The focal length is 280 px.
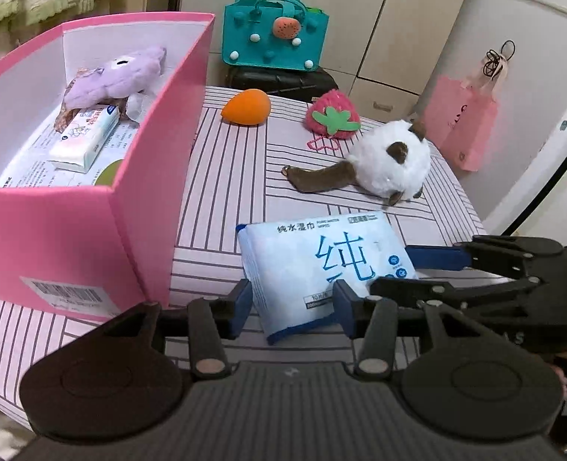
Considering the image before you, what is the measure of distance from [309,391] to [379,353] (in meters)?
0.02

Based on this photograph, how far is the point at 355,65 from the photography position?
36.54 inches

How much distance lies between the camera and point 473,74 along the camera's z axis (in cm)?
70.7

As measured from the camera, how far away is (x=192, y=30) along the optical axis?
23.4cm

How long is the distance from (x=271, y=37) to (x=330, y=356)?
805 millimetres

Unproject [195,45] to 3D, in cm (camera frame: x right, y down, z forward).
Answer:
(-5.7, -11.7, 14.2)

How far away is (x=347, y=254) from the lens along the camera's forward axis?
189 millimetres

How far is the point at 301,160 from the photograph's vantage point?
27.2 cm

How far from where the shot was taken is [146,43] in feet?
0.76

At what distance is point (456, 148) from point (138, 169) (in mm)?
977

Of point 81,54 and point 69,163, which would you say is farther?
point 81,54

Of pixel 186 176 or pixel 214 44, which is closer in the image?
pixel 186 176

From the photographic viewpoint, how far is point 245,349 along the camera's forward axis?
0.15 meters

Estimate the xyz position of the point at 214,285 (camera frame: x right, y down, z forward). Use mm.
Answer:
(-44, 35, 171)

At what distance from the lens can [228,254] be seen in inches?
7.37

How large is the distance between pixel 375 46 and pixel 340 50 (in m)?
0.15

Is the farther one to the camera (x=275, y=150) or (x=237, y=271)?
(x=275, y=150)
